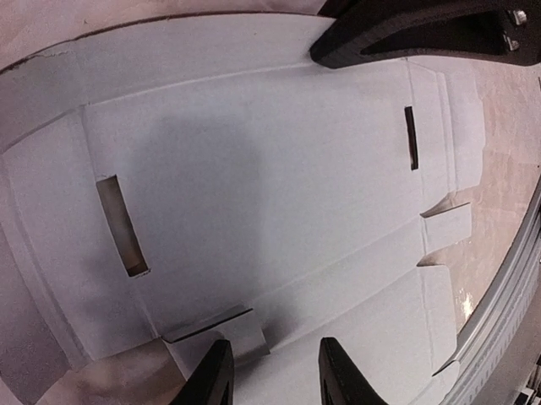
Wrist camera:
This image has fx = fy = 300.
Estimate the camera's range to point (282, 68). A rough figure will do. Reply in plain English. Point (282, 68) appears at a camera distance of 4 in.
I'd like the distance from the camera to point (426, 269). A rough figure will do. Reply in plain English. The depth at point (426, 269) is 6 in.
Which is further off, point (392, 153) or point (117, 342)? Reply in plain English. In terms of distance to the camera, between point (392, 153) and point (117, 342) the larger belongs to point (392, 153).
